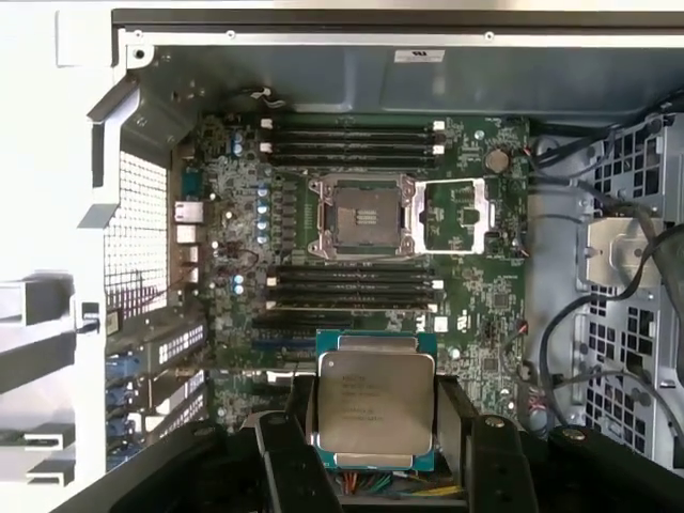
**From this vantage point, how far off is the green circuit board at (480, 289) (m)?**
0.381m

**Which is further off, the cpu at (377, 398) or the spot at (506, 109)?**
the spot at (506, 109)

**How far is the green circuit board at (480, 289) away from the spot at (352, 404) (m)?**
0.256m

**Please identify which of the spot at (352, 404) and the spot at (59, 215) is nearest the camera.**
the spot at (352, 404)

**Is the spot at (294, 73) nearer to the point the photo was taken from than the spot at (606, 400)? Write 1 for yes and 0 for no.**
1

